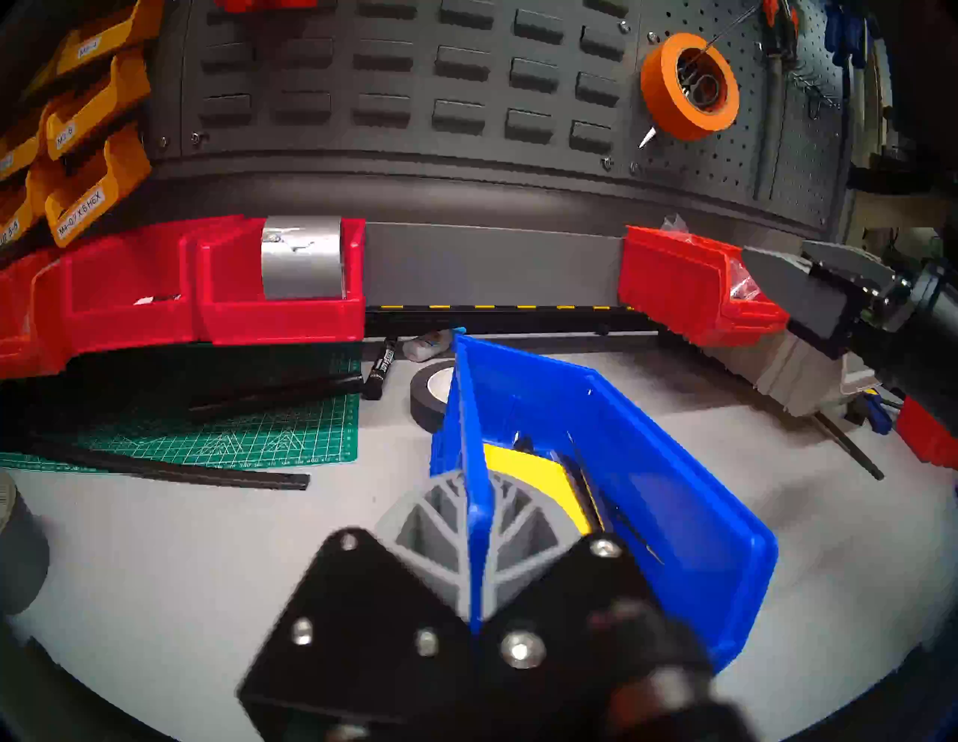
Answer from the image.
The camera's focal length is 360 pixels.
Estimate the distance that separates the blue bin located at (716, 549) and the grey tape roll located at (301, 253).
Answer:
About 0.261 m.
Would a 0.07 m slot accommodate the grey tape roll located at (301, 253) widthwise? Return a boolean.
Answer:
true
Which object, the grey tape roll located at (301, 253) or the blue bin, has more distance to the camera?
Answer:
The grey tape roll, it's more distant.
